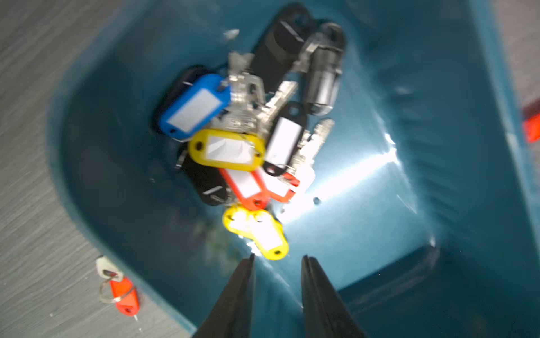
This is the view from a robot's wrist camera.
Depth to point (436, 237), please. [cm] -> It's 15.4 centimeters away.
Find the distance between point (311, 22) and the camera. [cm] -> Estimated at 10.1 centimeters.
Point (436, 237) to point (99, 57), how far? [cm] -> Around 23.0 centimeters, point to point.
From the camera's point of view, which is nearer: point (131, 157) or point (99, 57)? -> Point (99, 57) is closer.
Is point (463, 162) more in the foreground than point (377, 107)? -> Yes.
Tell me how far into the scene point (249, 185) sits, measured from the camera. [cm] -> It's roughly 13.3 centimeters from the lens.
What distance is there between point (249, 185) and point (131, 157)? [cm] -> It's about 6.9 centimeters.
